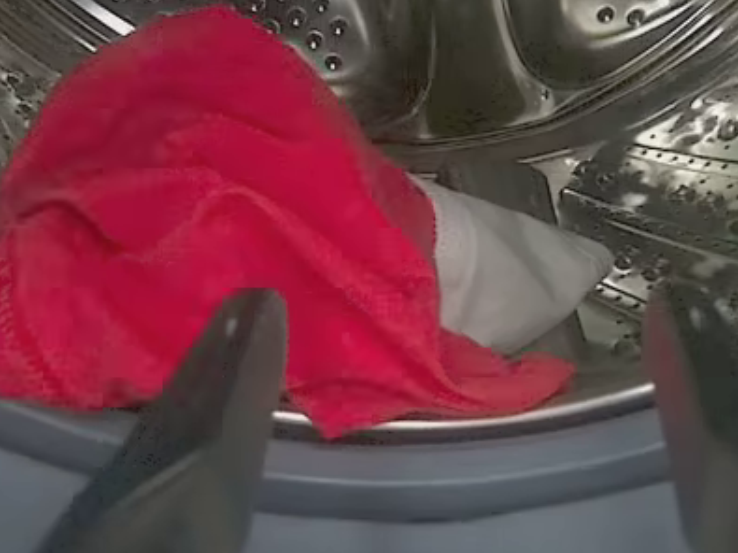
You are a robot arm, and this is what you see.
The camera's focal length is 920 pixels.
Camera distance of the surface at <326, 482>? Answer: 23.0 centimetres
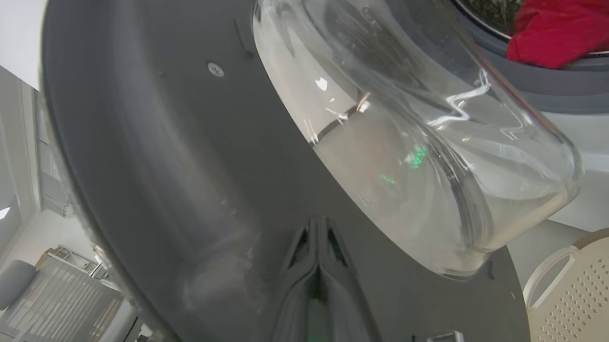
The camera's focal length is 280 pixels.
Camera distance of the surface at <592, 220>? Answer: 40.2 centimetres
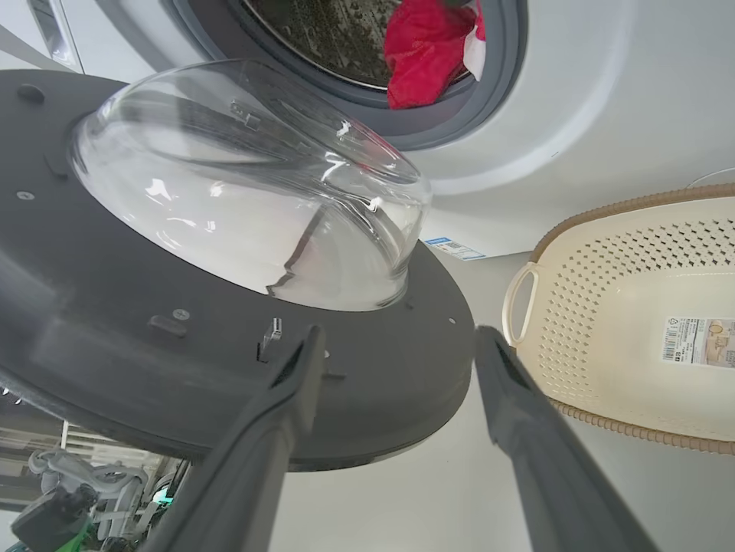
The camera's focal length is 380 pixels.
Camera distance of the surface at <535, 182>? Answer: 44.4 centimetres
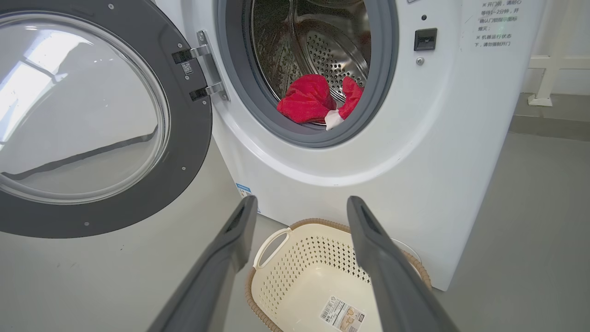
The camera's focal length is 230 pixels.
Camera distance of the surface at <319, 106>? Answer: 48.7 centimetres
